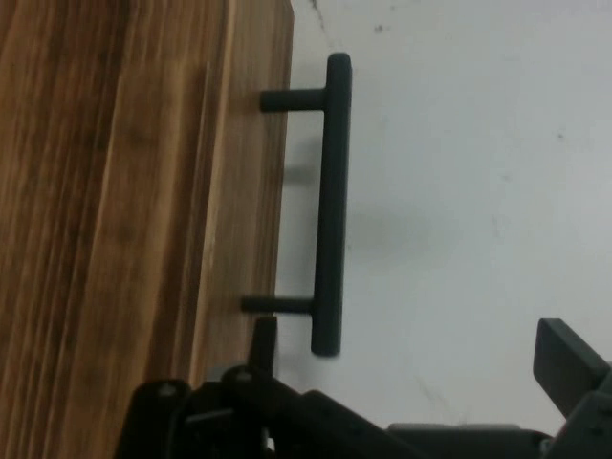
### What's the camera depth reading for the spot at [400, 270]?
In camera coordinates, the spot at [400, 270] has a depth of 379 mm.

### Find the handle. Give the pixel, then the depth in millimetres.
[331, 201], 323 mm

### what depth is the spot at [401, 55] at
Seen from the camera, the spot at [401, 55] lies at a depth of 425 mm.

